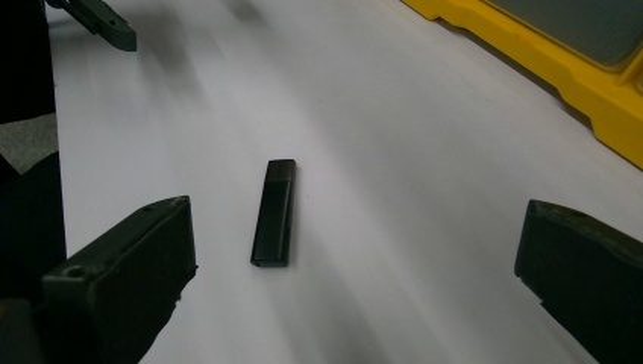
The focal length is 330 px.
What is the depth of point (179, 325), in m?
0.153
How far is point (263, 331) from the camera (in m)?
0.146
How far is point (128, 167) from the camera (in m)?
0.213
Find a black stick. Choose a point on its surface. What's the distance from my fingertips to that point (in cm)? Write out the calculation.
Where the fingertips would meet: pixel (347, 201), depth ≈ 11.2 cm
Black stick: pixel (275, 213), depth ≈ 16.8 cm
Forward = object depth - fingertip depth = 16.8 - 11.2 = 5.6 cm
Right of the fingertips ≈ -3.2 cm
Down from the fingertips ≈ 0.9 cm
Total distance = sqrt(forward^2 + right^2 + down^2) = sqrt(5.6^2 + (-3.2)^2 + 0.9^2) = 6.5 cm
